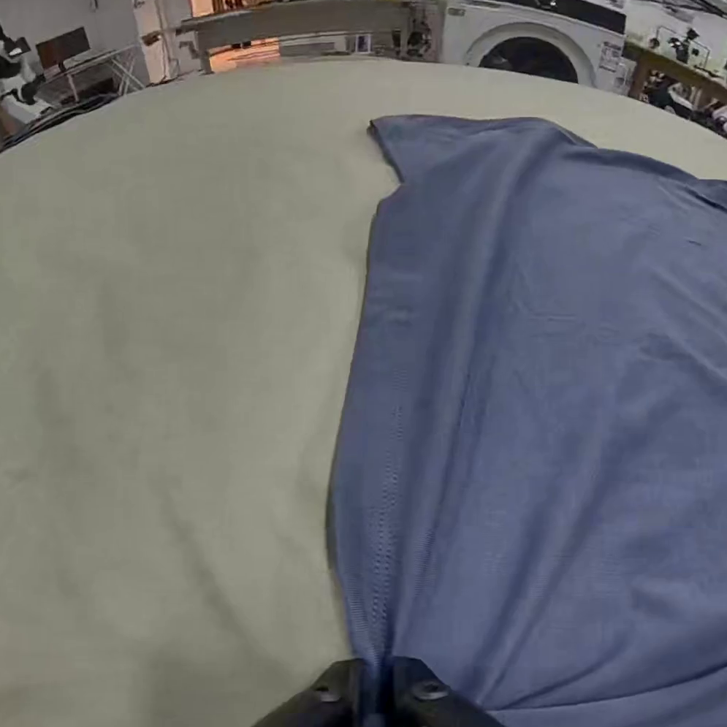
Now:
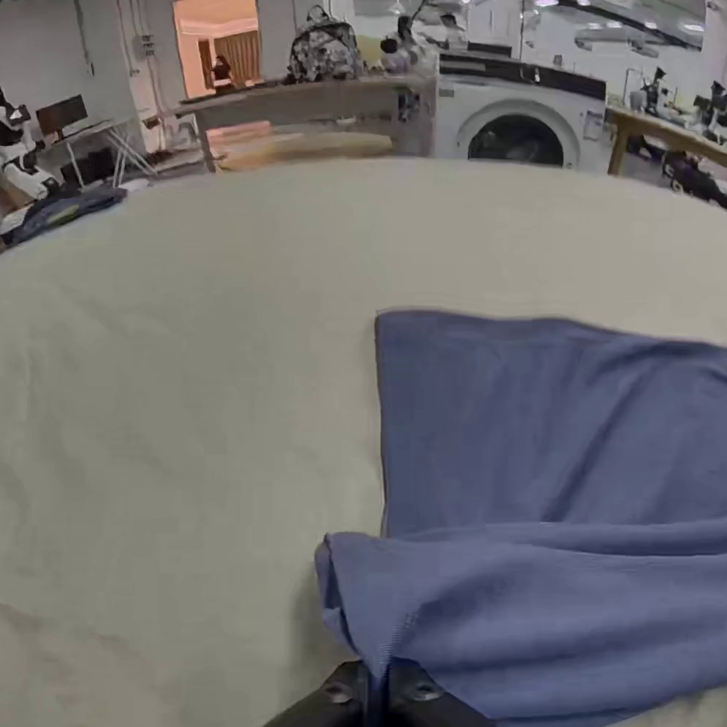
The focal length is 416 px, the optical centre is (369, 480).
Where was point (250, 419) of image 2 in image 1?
[182, 223]
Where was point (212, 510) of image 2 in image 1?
[120, 298]
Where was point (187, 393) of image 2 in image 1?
[127, 213]
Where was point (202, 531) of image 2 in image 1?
[104, 318]
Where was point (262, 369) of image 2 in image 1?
[207, 187]
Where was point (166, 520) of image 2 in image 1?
[73, 314]
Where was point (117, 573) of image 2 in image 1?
[13, 369]
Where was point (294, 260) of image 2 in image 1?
[265, 117]
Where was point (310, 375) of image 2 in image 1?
[256, 187]
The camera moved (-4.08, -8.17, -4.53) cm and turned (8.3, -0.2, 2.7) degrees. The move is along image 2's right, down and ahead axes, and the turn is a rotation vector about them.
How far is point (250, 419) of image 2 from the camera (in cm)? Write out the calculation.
Match in image 1: (182, 223)
Lens distortion: too large to triangulate
Estimated depth ≈ 28.0 cm
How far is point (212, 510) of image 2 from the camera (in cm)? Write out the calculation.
Match in image 1: (120, 298)
Lens distortion: too large to triangulate
Estimated depth ≈ 24.1 cm
